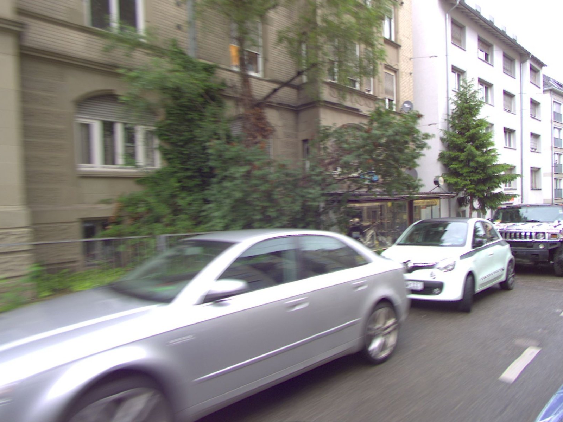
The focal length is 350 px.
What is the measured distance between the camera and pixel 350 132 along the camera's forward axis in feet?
29.5

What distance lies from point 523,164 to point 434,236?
1085 inches

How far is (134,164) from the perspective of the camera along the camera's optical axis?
801 centimetres

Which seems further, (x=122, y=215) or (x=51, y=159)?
(x=122, y=215)

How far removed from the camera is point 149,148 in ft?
32.4

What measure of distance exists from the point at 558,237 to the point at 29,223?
39.0 ft

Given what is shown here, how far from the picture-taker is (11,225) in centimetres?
669

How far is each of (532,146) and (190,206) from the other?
3071 centimetres

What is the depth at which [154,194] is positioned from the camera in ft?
30.6

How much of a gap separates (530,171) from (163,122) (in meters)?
30.6

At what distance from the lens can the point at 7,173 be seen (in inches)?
263

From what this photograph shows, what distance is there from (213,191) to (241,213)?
1797mm

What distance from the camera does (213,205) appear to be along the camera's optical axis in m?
8.81

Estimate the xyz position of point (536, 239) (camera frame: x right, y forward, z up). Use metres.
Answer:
(6.64, 8.80, -0.71)

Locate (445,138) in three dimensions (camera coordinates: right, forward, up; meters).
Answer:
(9.85, 20.47, 4.20)

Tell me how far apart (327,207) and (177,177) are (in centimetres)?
424

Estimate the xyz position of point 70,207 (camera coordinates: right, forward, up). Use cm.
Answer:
(-486, 830, 8)

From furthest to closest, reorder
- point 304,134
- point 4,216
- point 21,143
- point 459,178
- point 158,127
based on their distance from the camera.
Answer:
point 459,178, point 304,134, point 158,127, point 21,143, point 4,216

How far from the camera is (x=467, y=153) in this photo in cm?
1883

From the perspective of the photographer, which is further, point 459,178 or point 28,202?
point 459,178

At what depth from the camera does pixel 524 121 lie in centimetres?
2855

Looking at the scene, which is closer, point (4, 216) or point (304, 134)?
point (4, 216)

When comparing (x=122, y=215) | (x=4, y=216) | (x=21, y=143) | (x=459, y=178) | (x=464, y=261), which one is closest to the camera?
(x=464, y=261)
